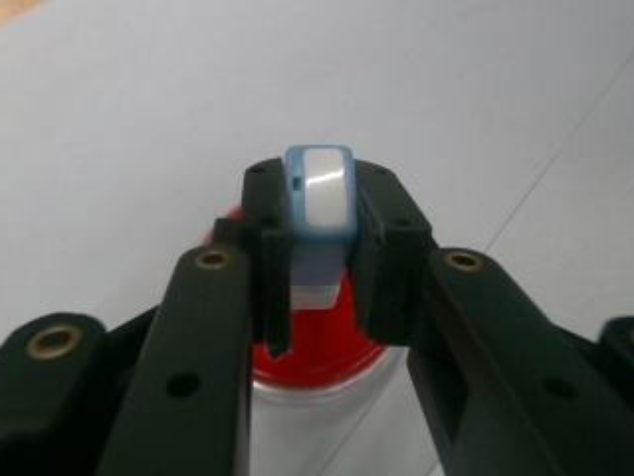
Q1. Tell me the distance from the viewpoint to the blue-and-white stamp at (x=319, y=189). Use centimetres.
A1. 9.3

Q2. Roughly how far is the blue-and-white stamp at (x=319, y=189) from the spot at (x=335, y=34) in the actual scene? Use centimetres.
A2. 18.9

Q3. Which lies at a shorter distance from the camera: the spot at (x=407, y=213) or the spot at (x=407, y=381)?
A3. spot at (x=407, y=213)

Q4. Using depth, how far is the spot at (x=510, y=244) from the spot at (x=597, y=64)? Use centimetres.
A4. 13.4

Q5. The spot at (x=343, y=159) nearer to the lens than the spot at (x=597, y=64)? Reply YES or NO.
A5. YES

